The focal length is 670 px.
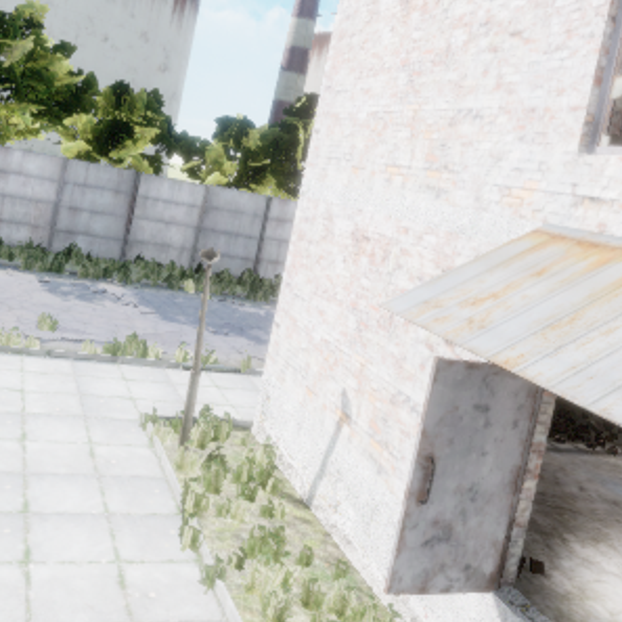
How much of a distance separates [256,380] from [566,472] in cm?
700

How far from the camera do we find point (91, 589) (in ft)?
24.4

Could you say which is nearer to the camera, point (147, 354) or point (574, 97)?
point (574, 97)

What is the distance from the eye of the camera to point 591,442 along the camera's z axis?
12354 mm

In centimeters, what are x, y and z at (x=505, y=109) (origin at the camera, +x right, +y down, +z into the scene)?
(210, -223, 730)

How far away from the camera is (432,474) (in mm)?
6306

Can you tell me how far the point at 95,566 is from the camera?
7816 mm

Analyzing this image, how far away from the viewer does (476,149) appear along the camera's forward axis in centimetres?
769

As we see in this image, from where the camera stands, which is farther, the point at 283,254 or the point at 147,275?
the point at 283,254

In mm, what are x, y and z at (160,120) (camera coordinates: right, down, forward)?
(-7909, -10014, 33219)

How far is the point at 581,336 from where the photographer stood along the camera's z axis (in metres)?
4.81

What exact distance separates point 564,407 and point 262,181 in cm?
2109

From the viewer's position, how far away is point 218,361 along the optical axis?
16455mm

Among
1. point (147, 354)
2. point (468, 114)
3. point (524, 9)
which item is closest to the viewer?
point (524, 9)

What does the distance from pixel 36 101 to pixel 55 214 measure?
15.0ft

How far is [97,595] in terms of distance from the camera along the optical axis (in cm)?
737

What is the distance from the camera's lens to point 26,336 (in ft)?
47.9

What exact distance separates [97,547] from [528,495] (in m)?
4.80

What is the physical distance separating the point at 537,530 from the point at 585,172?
14.5ft

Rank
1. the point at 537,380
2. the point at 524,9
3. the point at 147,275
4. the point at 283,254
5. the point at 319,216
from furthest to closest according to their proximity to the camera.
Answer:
the point at 283,254, the point at 147,275, the point at 319,216, the point at 524,9, the point at 537,380

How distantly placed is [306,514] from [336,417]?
4.79 ft

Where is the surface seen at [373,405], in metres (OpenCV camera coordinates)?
(0.76, 1.13, 9.15)

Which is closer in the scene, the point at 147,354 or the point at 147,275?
the point at 147,354
